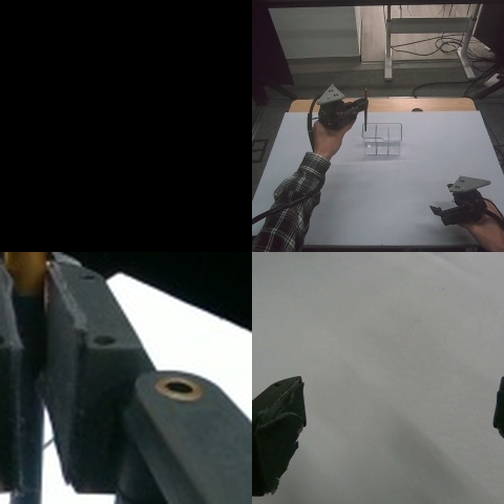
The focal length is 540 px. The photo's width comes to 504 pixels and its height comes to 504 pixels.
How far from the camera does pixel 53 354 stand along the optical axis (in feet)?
0.34

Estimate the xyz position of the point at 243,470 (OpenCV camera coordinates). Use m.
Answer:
(0.013, 0.011, 0.068)

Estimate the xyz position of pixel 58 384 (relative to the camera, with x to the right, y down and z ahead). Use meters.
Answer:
(-0.013, 0.001, 0.100)

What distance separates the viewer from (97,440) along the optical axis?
0.09 m

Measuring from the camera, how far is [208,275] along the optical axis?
1281mm

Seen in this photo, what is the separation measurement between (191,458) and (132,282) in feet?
1.83

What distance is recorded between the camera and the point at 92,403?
8.8 cm

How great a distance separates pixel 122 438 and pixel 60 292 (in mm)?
30

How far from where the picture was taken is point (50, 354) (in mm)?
107

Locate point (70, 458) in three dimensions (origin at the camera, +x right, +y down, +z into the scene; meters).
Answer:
(-0.010, 0.014, 0.093)

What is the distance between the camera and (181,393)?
8.1 cm

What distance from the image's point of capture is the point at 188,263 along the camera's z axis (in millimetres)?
1291

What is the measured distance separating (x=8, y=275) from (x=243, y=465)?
0.06 meters

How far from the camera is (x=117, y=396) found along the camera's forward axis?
0.09 m

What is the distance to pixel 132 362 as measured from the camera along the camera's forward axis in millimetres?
87
